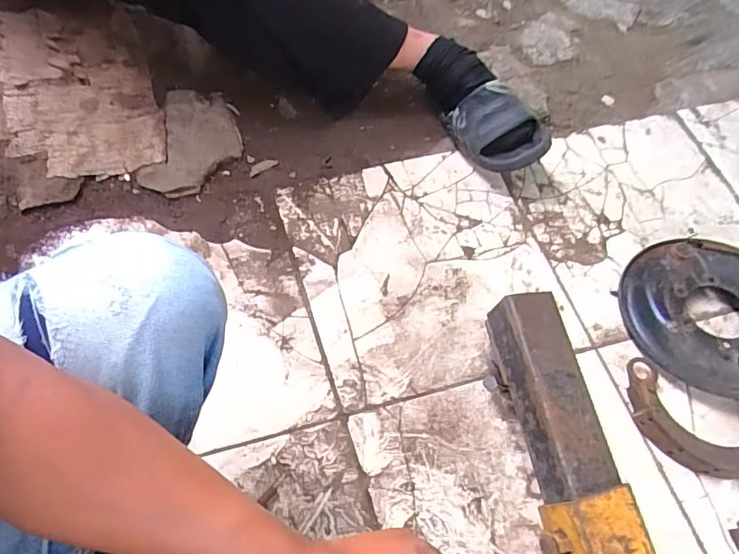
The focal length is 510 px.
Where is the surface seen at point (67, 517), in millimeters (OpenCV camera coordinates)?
(-156, 124, 238)

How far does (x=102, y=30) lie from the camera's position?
90.2 centimetres

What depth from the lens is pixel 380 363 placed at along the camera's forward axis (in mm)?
736

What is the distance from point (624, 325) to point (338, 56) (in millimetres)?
628

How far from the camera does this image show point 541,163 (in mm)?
949

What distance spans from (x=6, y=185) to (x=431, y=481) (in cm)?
76.1

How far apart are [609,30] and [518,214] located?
0.51 meters

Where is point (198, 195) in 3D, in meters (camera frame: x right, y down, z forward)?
(-0.280, -0.130, 0.813)

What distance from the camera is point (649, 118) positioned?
1.04 m

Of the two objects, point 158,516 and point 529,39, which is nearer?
point 158,516

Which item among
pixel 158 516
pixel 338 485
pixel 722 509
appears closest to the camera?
pixel 158 516

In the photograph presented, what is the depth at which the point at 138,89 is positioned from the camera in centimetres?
86.2

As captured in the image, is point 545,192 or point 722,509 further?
point 545,192

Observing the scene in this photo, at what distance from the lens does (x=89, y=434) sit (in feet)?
0.79

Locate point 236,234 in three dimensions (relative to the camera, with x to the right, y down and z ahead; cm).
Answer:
(-21.5, -6.6, 80.1)

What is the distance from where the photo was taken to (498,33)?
3.537ft

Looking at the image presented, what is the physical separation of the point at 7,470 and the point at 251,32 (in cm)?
78.8

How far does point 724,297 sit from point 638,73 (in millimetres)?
465

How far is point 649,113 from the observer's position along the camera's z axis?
104.1 cm

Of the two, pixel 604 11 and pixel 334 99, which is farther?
pixel 604 11

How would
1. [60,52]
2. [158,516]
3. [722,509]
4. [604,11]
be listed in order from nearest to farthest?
1. [158,516]
2. [722,509]
3. [60,52]
4. [604,11]

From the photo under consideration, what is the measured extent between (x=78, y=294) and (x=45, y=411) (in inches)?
3.44

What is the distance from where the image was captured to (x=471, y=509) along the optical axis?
26.04 inches
